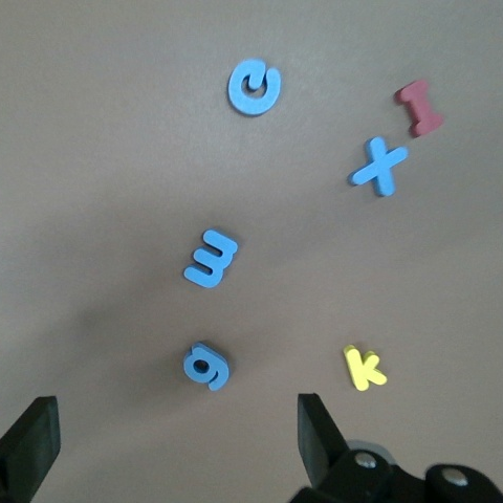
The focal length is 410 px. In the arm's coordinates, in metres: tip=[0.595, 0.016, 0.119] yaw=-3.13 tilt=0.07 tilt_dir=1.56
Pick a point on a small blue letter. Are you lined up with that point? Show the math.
Small blue letter: pixel (253, 70)
Where the gripper would land: (188, 308)
Gap right in the image ≈ 0.042 m
Gap up in the image ≈ 0.153 m
Image right, in the arm's axes = (cos(yaw), sin(yaw)) = (cos(-3.13), sin(-3.13)) = (-1.000, -0.012)
Image up, in the arm's axes = (-sin(yaw), cos(yaw)) = (0.012, -1.000)
Move = gap right · image right + gap up · image up = 0.042 · (-1.000, -0.012) + 0.153 · (0.012, -1.000) = (-0.040, -0.154) m
New position = tip + move = (0.595, 0.016) + (-0.040, -0.154) = (0.555, -0.138) m
Length of the move = √((-0.040)² + (-0.154)²) = 0.159 m
Lined up (within 0.02 m)? 0.159 ≥ 0.02, so no
